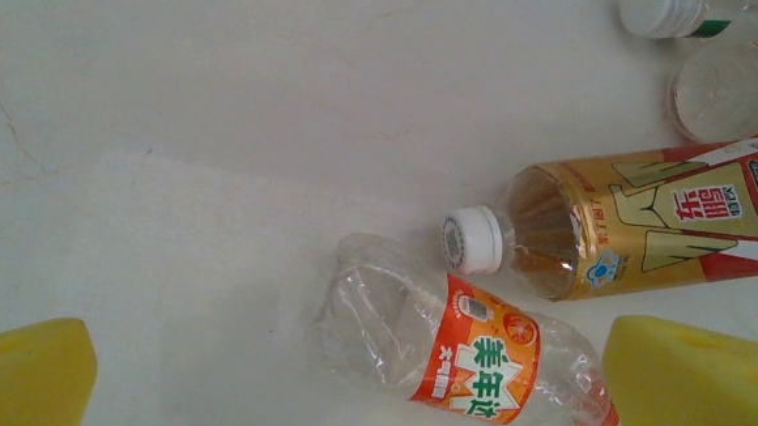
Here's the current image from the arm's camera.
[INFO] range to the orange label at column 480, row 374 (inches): 8
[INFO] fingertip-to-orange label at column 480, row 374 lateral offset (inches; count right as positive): 2
